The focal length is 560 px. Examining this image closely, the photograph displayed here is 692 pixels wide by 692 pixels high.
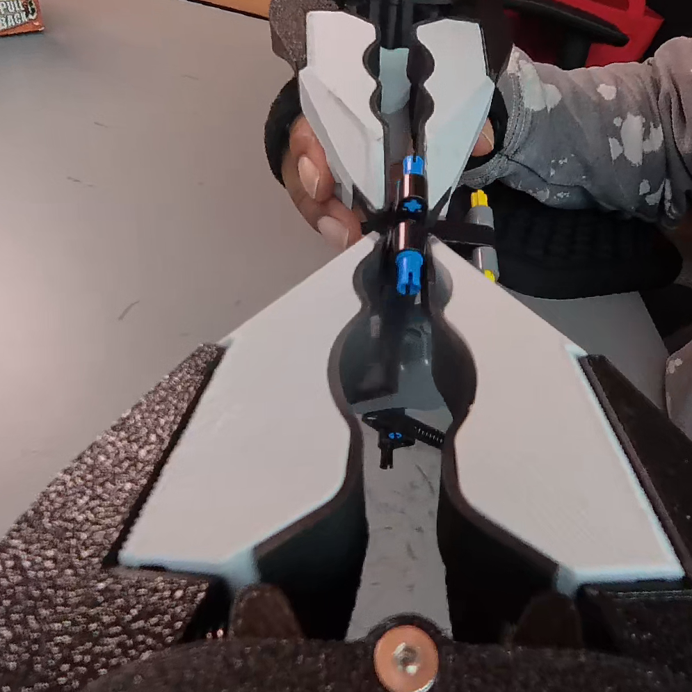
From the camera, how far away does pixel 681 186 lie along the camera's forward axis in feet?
1.189

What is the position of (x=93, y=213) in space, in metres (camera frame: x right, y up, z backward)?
(-0.146, 0.081, -0.343)

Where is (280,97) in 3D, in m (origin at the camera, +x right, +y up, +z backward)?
(-0.024, 0.098, -0.215)

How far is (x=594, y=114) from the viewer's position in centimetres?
33.2

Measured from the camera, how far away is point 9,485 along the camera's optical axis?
0.747 ft

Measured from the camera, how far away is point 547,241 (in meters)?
0.372

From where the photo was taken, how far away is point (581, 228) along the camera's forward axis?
0.389 meters

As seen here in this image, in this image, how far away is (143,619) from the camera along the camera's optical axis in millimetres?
64

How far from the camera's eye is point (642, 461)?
0.074 metres

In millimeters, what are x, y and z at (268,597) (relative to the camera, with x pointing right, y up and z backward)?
(-8, -26, -63)

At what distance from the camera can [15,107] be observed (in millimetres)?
405

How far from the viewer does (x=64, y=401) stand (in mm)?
255
